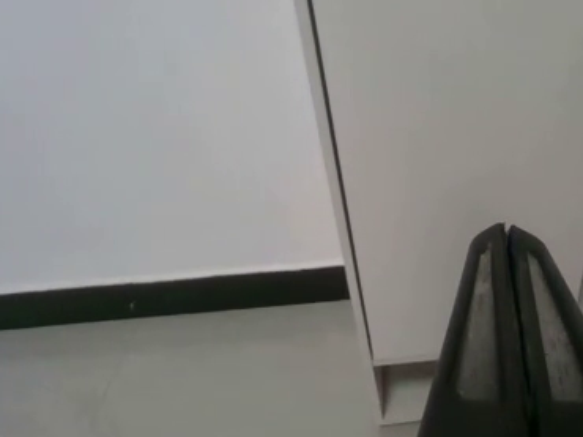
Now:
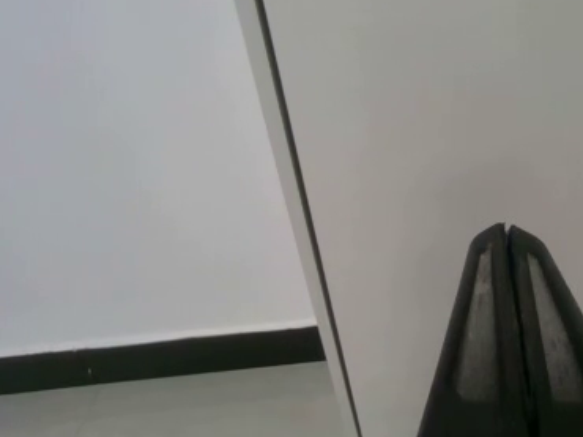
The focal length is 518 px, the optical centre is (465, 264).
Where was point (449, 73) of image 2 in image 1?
[442, 10]
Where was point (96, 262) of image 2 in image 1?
[145, 203]
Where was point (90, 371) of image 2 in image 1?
[134, 305]
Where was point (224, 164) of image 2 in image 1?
[257, 116]
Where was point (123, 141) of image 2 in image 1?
[175, 94]
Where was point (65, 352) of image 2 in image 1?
[114, 286]
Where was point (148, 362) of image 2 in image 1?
[184, 297]
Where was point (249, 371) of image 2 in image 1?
[271, 308]
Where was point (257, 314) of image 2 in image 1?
[280, 255]
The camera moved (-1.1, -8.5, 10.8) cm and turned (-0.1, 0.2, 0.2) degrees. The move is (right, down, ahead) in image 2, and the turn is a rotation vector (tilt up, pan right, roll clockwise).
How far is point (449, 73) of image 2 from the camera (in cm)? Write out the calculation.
Match in image 1: (442, 10)
Lens distortion: small
Corrected for the turn = (442, 10) rotated by (0.1, -0.2, -0.2) degrees = (439, 9)
Disparity in y = 9 - 73 = -64 px
Pixels from centre = 9 - 264 = -255 px
Depth = (focal length · move down - pixels from centre · move ahead) / disparity = (518 · (-8.5) - (-255) · 10.8) / (-64) = (-4403 - (-2754)) / (-64) = -1649 / (-64) = 25.8 cm
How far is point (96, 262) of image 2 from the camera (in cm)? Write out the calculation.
Match in image 1: (145, 203)
Lens distortion: small
Corrected for the turn = (145, 203) rotated by (0.1, -0.2, -0.2) degrees = (142, 203)
Disparity in y = 203 - 262 = -59 px
Pixels from centre = 203 - 264 = -61 px
Depth = (focal length · move down - pixels from centre · move ahead) / disparity = (518 · (-8.5) - (-61) · 10.8) / (-59) = (-4403 - (-658.8)) / (-59) = -3744.2 / (-59) = 63.5 cm
